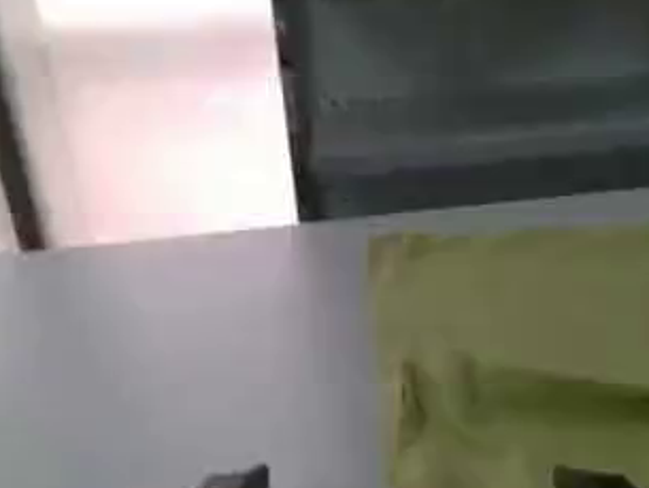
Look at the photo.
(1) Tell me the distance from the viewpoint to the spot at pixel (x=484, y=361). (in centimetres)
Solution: 31.9 cm
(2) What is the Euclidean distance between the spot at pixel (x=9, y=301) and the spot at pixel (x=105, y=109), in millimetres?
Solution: 1278 mm
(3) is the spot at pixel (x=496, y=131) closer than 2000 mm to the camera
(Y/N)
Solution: Y
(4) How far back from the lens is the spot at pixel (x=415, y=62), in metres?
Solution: 1.408 m
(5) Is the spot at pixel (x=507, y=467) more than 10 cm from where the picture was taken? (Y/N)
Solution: Y
